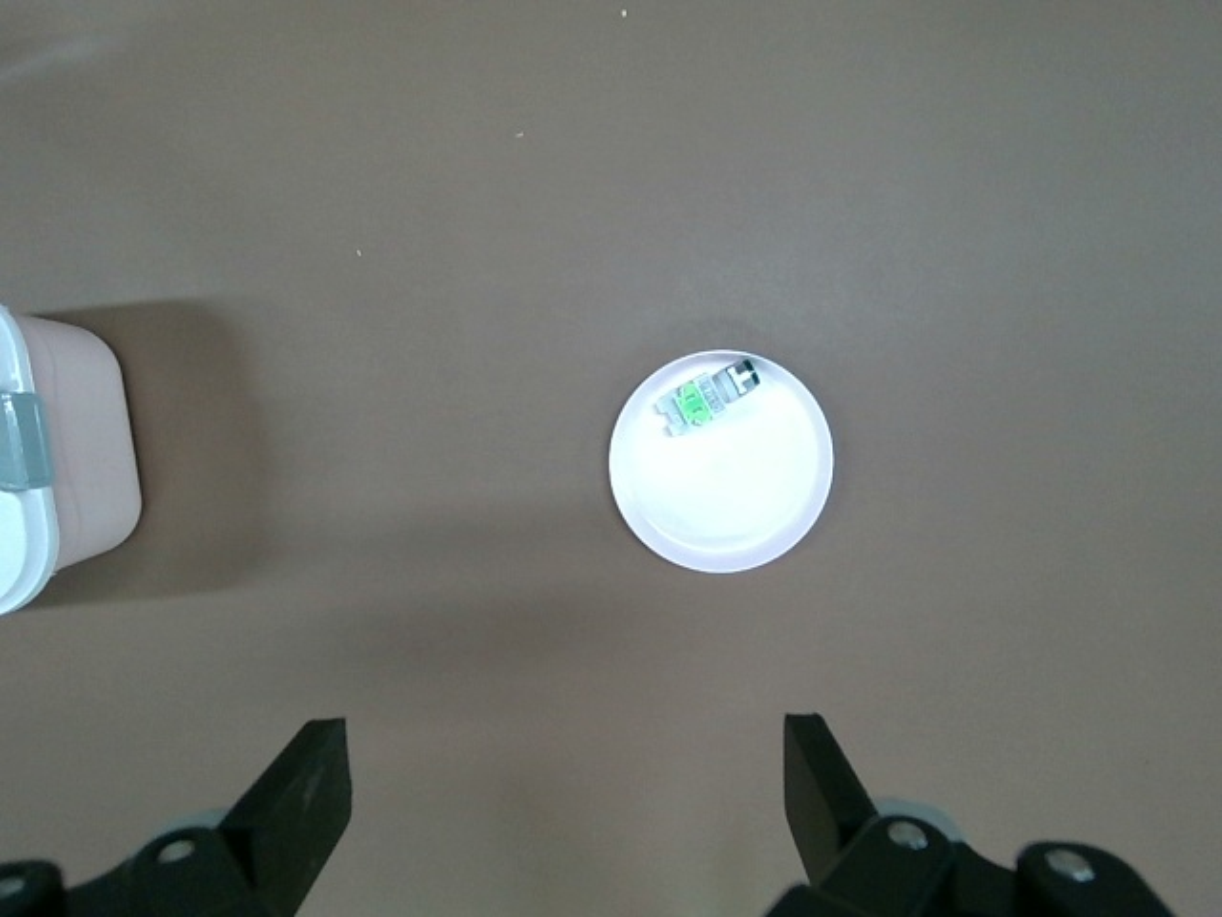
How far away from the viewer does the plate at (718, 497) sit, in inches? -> Looks like 25in.
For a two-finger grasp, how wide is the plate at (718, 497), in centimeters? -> 19cm wide.
